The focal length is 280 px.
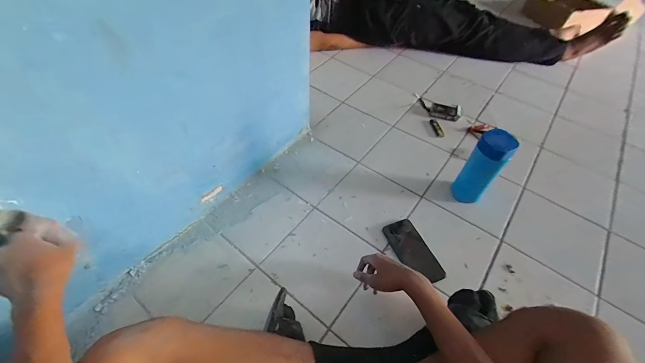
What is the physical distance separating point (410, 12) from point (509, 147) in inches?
28.82

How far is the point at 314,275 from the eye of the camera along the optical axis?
61.8 centimetres

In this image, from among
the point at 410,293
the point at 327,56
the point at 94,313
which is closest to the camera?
the point at 410,293

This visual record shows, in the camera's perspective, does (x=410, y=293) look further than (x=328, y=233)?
No

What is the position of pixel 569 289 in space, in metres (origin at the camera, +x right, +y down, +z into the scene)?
(0.526, 0.229, 0.607)

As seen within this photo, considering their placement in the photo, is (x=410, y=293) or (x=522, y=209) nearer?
(x=410, y=293)

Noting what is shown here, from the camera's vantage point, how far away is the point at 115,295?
59.0 centimetres

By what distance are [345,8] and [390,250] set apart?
39.03 inches

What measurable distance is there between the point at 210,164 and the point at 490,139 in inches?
24.77

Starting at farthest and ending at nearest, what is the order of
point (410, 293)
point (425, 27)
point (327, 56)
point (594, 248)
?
point (327, 56), point (425, 27), point (594, 248), point (410, 293)

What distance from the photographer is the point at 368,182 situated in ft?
2.543

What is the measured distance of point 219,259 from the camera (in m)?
0.649

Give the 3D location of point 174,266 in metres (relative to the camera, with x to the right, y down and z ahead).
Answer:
(-0.332, 0.191, 0.639)

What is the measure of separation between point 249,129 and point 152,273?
39.4 cm

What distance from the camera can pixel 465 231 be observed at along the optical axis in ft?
2.226

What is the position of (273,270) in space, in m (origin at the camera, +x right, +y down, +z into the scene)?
(-0.109, 0.196, 0.630)

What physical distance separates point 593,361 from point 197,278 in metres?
0.681

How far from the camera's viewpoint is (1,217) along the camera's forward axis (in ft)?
1.250

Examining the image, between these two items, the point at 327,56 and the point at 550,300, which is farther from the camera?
the point at 327,56

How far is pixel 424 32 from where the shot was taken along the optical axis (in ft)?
3.563

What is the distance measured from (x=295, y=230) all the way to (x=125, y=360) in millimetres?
407

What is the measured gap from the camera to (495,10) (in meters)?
1.832

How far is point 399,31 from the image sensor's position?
1121 mm
